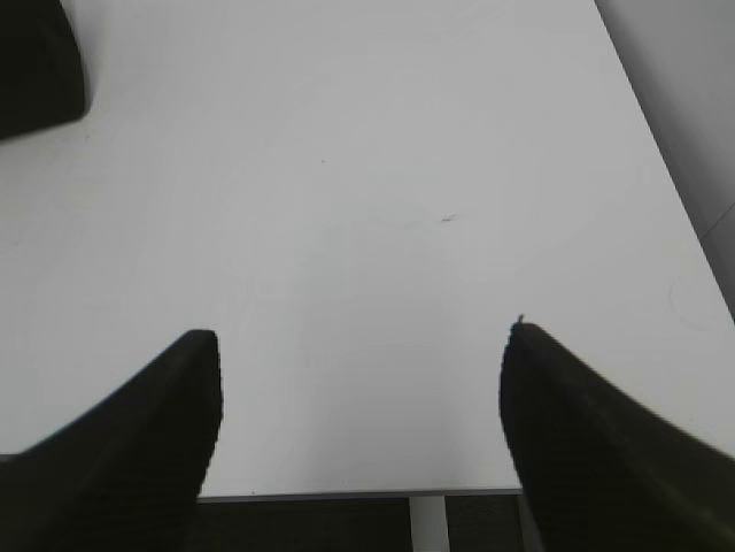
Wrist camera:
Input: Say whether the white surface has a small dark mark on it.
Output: Yes, it does
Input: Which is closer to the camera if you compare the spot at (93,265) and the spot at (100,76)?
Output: The spot at (93,265).
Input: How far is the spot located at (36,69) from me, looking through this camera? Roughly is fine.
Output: Around 38 cm.
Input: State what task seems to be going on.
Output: The open gripper is held over a mostly bare white surface, but no clear task can be made out.
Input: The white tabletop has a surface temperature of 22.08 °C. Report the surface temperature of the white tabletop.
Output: The white tabletop's surface temperature is 22.08 °C.
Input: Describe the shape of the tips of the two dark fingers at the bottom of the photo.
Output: Tapered and rounded
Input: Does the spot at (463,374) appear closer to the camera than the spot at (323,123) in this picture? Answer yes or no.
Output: Yes.
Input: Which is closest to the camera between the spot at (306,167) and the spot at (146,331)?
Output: The spot at (146,331).
